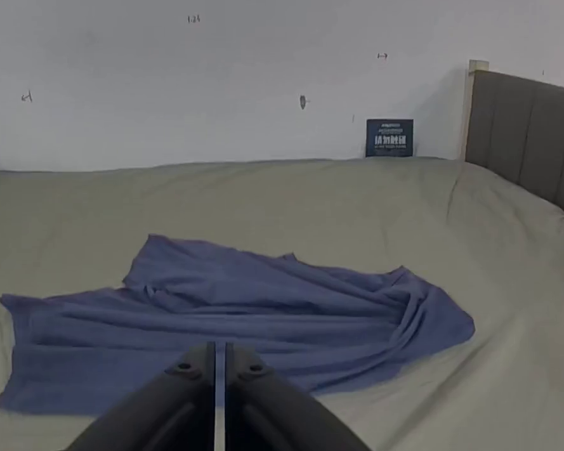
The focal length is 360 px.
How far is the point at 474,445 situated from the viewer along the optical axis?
12.27 inches

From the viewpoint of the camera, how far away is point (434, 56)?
109.2cm

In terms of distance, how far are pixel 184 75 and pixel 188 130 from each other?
182 mm

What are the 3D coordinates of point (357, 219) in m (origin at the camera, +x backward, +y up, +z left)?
(-0.754, 0.010, -0.160)

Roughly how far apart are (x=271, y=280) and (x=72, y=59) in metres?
1.02

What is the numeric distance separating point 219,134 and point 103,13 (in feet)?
1.87

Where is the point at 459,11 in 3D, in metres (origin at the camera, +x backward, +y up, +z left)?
(-1.022, 0.714, -0.648)

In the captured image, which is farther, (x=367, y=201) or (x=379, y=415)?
(x=367, y=201)

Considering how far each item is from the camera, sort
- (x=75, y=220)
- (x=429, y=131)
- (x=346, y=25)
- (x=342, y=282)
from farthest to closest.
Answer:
1. (x=429, y=131)
2. (x=346, y=25)
3. (x=75, y=220)
4. (x=342, y=282)

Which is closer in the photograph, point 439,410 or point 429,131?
point 439,410

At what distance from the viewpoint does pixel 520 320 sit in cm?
46.3

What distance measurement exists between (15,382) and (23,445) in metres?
0.09

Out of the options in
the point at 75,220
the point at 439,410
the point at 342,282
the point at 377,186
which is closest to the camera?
the point at 439,410

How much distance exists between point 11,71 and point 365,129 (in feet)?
4.21

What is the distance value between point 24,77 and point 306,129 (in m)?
1.02

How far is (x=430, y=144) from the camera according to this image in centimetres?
123.9

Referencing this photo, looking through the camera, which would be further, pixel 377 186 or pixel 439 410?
pixel 377 186

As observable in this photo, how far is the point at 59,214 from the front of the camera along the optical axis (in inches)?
29.75

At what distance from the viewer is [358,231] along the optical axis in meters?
0.71

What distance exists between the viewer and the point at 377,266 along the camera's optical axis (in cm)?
60.3

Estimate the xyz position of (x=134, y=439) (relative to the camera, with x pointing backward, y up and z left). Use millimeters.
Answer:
(-61, -44, 28)

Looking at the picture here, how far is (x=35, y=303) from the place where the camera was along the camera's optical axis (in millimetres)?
446

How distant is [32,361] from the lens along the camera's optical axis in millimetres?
359
